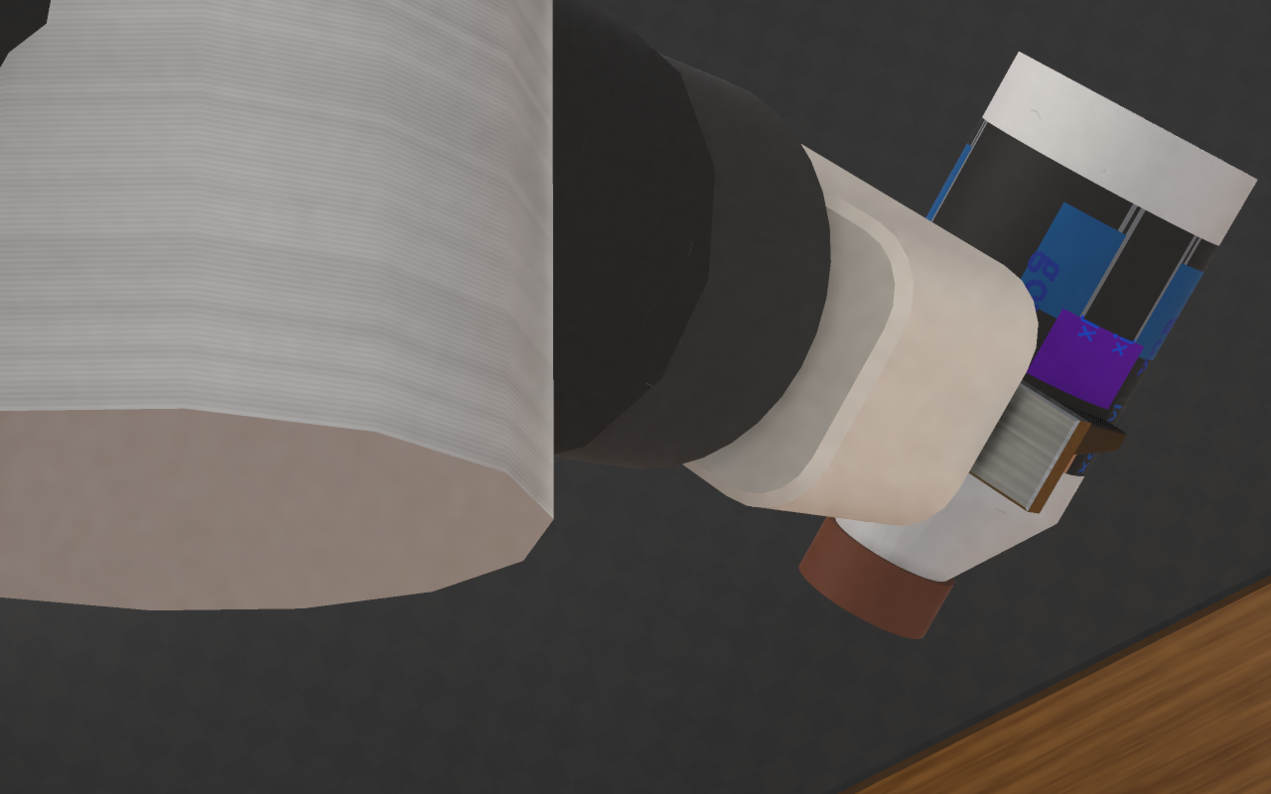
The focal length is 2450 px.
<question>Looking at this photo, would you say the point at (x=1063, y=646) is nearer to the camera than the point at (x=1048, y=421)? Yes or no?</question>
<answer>No</answer>
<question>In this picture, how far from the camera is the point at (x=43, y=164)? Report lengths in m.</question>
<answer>0.256 m</answer>
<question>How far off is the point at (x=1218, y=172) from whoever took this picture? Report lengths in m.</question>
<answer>0.473 m</answer>
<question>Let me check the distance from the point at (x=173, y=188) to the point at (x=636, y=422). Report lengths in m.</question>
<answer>0.119 m</answer>
